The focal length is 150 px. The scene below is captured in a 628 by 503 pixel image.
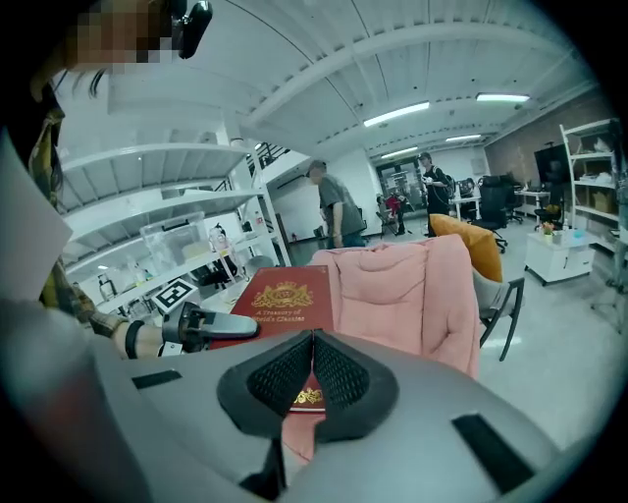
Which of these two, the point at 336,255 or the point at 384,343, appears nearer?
the point at 384,343

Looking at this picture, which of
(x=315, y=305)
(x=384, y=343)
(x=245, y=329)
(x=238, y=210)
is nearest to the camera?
(x=245, y=329)

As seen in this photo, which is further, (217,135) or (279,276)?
(217,135)

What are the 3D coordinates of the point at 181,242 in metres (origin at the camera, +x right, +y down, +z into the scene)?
(-0.831, -0.077, 0.743)

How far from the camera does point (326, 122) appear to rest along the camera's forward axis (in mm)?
2402

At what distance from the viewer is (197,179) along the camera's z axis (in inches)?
49.28

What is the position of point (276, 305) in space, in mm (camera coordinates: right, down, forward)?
(-64, 85, 237)

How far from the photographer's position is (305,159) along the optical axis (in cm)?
358.0

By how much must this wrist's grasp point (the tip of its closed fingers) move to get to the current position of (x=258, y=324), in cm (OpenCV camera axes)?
(-7.4, 4.9, 9.0)

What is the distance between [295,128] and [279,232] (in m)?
2.480

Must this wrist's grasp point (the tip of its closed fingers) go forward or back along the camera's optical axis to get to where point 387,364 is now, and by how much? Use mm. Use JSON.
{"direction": "back", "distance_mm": 43}

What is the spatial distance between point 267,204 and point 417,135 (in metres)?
5.065

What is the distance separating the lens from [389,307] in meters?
0.528

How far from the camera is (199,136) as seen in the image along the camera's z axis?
188.7cm

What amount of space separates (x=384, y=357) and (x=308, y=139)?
4.048 m

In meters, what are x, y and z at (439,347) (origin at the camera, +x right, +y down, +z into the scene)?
(0.359, 0.267, 0.310)

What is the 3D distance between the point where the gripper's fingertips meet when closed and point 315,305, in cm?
13.3

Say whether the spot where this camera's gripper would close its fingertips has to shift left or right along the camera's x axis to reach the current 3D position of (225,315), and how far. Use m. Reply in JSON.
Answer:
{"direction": "left", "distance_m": 0.121}

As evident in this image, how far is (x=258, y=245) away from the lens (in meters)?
1.665

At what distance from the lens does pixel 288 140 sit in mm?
2582

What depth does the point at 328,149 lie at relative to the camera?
3557mm

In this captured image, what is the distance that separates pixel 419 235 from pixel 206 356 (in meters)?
4.324

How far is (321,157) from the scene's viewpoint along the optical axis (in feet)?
12.332

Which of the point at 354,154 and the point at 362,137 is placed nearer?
the point at 362,137

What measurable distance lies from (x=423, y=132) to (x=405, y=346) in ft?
18.123

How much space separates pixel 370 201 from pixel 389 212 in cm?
64.6

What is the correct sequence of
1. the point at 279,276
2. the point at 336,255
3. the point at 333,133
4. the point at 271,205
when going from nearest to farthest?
the point at 279,276, the point at 336,255, the point at 271,205, the point at 333,133
